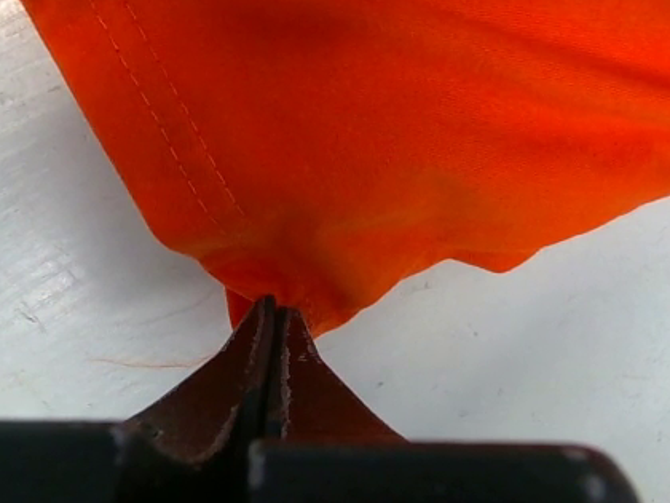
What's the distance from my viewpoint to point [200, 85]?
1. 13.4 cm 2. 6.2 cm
1
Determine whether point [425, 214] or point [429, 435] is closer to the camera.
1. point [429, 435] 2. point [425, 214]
2
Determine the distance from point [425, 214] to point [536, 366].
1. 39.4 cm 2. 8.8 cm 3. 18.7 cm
2
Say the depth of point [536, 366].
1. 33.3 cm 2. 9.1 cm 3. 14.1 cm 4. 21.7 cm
4
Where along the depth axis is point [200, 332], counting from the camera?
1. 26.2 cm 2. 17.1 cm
2
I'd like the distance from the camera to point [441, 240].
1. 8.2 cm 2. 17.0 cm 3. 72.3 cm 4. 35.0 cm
2
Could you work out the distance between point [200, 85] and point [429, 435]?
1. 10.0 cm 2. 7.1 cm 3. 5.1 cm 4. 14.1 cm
4
